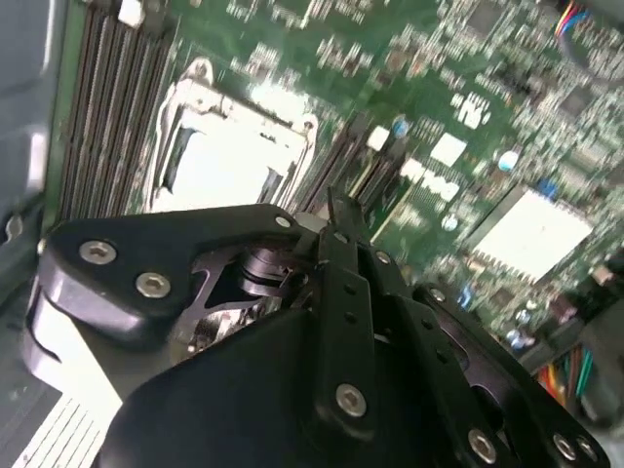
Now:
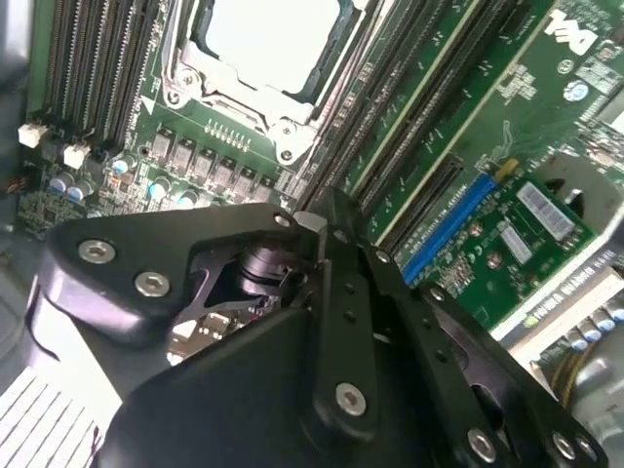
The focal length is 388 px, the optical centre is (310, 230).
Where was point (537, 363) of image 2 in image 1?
hidden
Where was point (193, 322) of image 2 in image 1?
hidden
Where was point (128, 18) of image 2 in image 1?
[116, 168]
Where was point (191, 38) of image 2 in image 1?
[163, 184]
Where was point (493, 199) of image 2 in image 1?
hidden
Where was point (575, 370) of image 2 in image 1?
hidden
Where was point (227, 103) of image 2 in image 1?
hidden
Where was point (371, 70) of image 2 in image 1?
[297, 206]
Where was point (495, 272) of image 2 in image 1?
hidden
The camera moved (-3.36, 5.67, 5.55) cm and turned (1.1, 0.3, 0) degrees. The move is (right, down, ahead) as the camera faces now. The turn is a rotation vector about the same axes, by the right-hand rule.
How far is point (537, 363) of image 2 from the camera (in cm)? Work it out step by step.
Same point in image 1: hidden, so can't triangulate
Depth by eye ≈ 23.6 cm
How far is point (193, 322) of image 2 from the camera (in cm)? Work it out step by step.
Same point in image 1: hidden, so can't triangulate
Depth by eye ≈ 21.1 cm
